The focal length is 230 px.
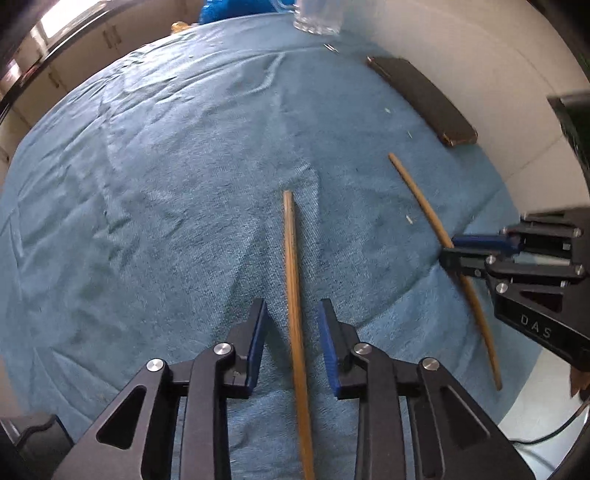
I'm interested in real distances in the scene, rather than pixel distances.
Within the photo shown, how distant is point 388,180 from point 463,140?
13.9 cm

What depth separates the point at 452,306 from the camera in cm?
13.6

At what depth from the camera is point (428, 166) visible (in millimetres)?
170

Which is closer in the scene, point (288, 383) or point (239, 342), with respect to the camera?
point (239, 342)

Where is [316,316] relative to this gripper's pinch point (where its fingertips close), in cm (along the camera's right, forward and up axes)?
(1.4, -0.2, -0.6)

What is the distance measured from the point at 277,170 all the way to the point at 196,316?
0.360ft

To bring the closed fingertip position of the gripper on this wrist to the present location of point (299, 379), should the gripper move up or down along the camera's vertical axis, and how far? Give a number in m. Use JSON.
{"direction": "down", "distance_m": 0.040}

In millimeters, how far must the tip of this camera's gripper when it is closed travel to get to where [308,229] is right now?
49

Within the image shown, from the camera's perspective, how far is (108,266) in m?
0.122

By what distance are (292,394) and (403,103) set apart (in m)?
0.289

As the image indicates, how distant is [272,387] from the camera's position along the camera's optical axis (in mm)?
114

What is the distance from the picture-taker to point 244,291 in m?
0.129

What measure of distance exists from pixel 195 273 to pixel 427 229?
0.167 m

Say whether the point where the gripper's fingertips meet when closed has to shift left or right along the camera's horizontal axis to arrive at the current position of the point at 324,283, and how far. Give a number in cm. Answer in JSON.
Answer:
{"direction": "right", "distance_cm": 1.9}

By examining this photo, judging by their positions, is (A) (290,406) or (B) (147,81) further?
(B) (147,81)

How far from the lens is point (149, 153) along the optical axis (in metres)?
0.149

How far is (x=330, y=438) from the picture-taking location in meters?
0.105

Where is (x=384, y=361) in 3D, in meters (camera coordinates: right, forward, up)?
(0.032, 0.067, -0.040)

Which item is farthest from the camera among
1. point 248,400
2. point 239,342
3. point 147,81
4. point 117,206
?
point 147,81

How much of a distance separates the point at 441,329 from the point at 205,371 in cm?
15.4

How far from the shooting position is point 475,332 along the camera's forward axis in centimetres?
13.1

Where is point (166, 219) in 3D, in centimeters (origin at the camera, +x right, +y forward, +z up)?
(-8.6, 13.6, 1.9)

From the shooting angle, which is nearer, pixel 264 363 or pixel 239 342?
pixel 239 342

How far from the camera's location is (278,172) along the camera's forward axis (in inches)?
6.00

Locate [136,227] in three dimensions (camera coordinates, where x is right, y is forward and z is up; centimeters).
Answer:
(-11.1, 13.2, 1.4)

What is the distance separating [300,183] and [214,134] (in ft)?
0.273

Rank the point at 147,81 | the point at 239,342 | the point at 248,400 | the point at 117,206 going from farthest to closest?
the point at 147,81, the point at 117,206, the point at 248,400, the point at 239,342
